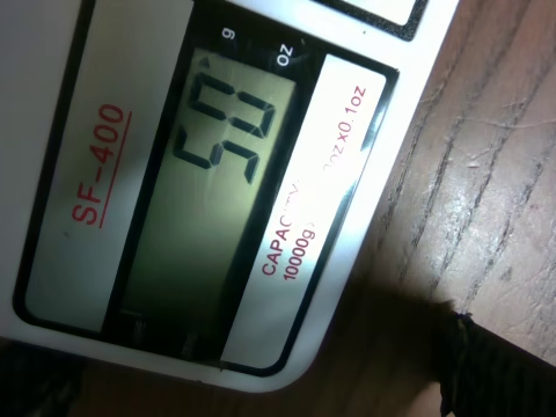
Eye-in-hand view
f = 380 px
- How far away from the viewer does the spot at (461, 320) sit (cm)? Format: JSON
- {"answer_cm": 9.3}
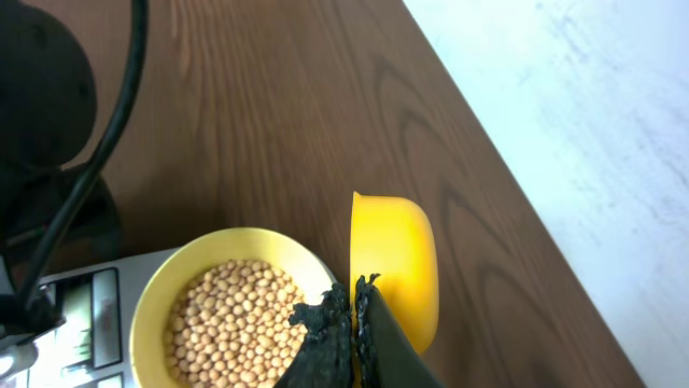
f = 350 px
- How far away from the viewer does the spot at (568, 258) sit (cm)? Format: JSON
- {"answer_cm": 38.6}
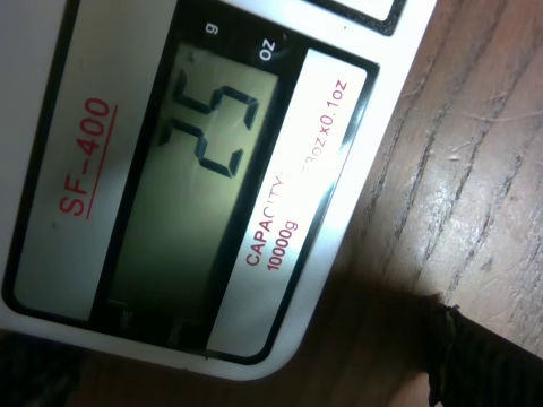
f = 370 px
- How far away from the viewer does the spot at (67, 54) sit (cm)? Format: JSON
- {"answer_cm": 6.4}
